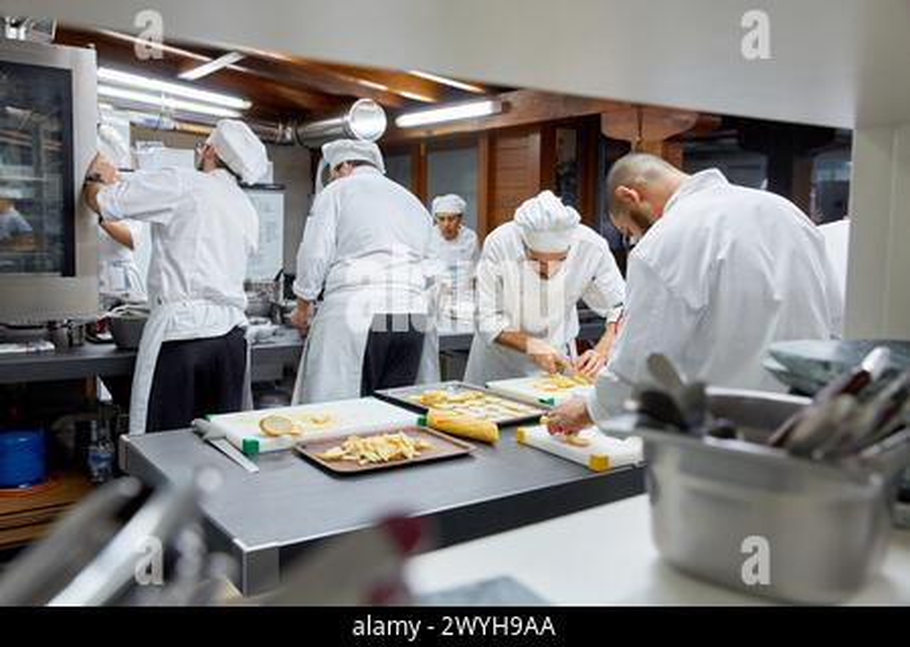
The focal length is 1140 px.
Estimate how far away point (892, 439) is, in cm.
176.7
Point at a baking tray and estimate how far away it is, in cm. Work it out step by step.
Position in the image: (427, 455)
Edges: (294, 449), (472, 445)
Apparent span = √((472 - 294)² + (449 - 445)²) = 178 px
Physical span ≈ 46.8 cm
Depth = focal length · physical span / apparent span = 1140 · 46.8 / 178 = 299.7 cm
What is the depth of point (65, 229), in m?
4.08
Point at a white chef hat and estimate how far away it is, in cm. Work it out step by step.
Position in the image: (239, 150)
Edges: (217, 124), (261, 176)
Apparent span = √((261 - 217)² + (176 - 124)²) = 68 px
Physical span ≈ 26.1 cm
Depth = focal length · physical span / apparent span = 1140 · 26.1 / 68 = 437.6 cm
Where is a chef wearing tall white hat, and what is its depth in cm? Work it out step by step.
Position in the image: (191, 278)
Edges: (187, 423), (223, 120)
Apparent span = √((223 - 187)² + (423 - 120)²) = 305 px
Physical span ≈ 112.5 cm
Depth = focal length · physical span / apparent span = 1140 · 112.5 / 305 = 420.5 cm
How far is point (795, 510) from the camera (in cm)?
174.7
